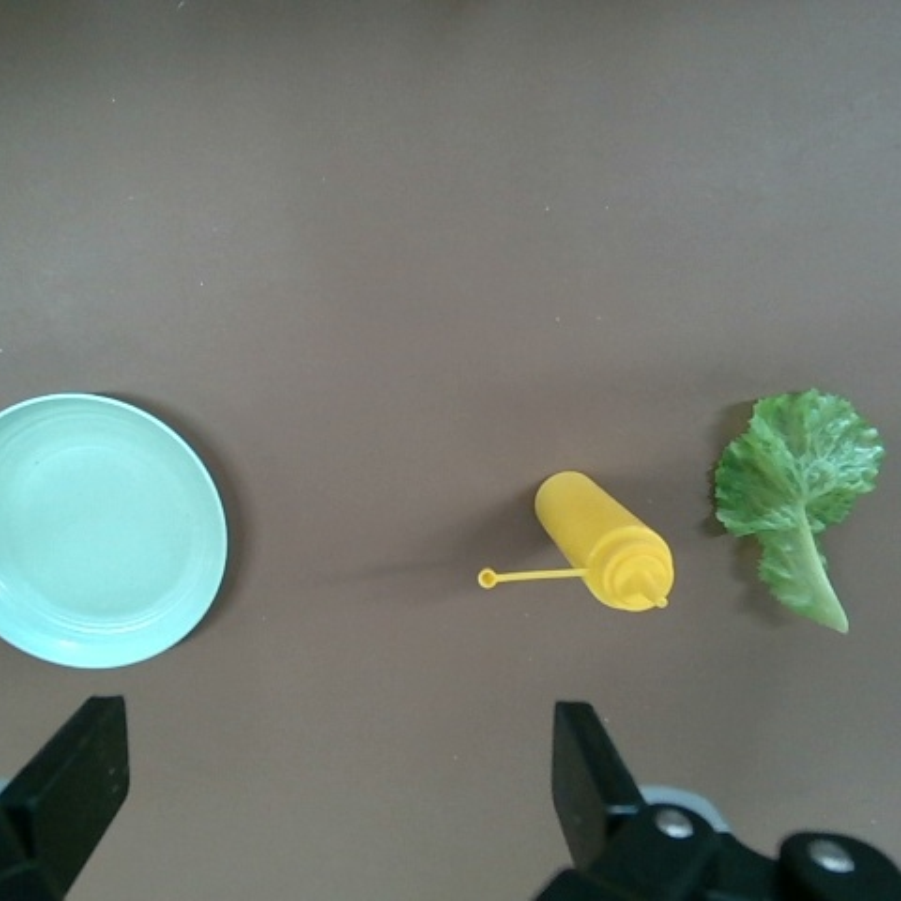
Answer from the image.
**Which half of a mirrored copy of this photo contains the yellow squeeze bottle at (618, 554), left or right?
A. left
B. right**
A. left

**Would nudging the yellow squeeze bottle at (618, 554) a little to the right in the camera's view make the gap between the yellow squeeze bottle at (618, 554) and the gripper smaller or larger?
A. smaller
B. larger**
B. larger

